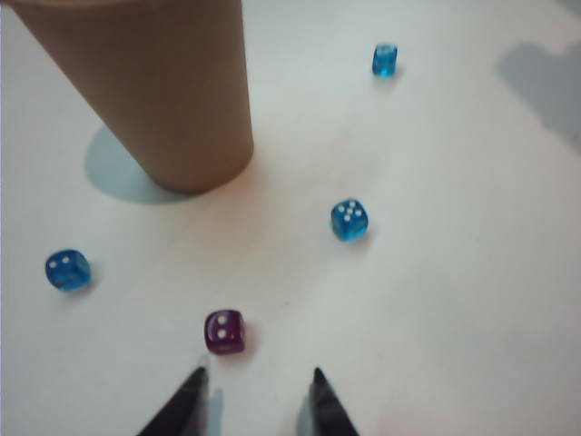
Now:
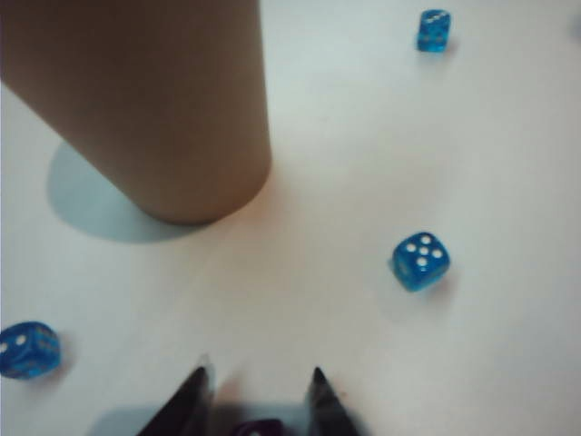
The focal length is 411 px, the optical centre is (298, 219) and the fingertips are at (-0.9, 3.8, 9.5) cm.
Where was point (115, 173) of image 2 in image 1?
[137, 147]
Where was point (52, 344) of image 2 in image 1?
[86, 266]
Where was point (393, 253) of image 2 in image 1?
[331, 214]
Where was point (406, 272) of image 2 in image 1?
[337, 227]
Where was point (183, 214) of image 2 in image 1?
[183, 184]
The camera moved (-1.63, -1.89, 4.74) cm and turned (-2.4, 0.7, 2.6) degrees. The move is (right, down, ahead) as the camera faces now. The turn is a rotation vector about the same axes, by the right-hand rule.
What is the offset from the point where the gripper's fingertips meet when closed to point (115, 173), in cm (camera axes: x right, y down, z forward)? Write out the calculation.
In image 1: (137, 147)
Lens distortion: small
With the camera's turn undone = (137, 147) rotated by (2.4, -0.7, -2.6) degrees = (126, 136)
Disparity in y = 136 - 173 = -37 px
Pixels from centre = 136 - 219 = -83 px
Depth = (focal length · move down - pixels from centre · move ahead) / disparity = (411 · (-1.89) - (-83) · 4.74) / (-37) = (-776.79 - (-393.42)) / (-37) = -383.37 / (-37) = 10.4 cm
Right of the camera = (x - centre x) · depth / focal length = (115 - 298) · 10.4 / 411 = -4.6 cm
Down from the camera = (y - centre y) · depth / focal length = (173 - 219) · 10.4 / 411 = -1.2 cm
From the fingertips = (right, down, depth) - fingertips = (-4.6, -1.2, 10.4) - (-0.9, 3.8, 9.5) = (-3.7, -5.0, 0.9) cm
Is that point where the fingertips would close? no
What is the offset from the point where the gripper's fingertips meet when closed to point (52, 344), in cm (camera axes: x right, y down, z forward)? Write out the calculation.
In image 1: (86, 266)
Lens distortion: small
With the camera's turn undone = (86, 266) rotated by (2.4, -0.7, -2.6) degrees = (83, 259)
Disparity in y = 259 - 344 = -85 px
Pixels from centre = 259 - 219 = 40 px
Depth = (focal length · move down - pixels from centre · move ahead) / disparity = (411 · (-1.89) - 40 · 4.74) / (-85) = (-776.79 - 189.6) / (-85) = -966.39 / (-85) = 11.4 cm
Right of the camera = (x - centre x) · depth / focal length = (52 - 298) · 11.4 / 411 = -6.8 cm
Down from the camera = (y - centre y) · depth / focal length = (344 - 219) · 11.4 / 411 = 3.5 cm
From the fingertips = (right, down, depth) - fingertips = (-6.8, 3.5, 11.4) - (-0.9, 3.8, 9.5) = (-5.9, -0.3, 1.9) cm
Is that point where the fingertips would close? no
